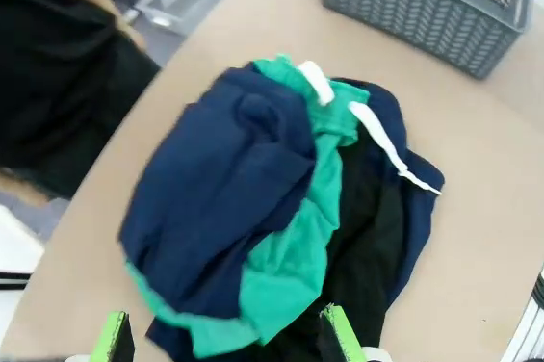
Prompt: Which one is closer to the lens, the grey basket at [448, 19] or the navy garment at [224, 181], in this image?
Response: the navy garment

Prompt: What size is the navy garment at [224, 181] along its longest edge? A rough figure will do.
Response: about 21 centimetres

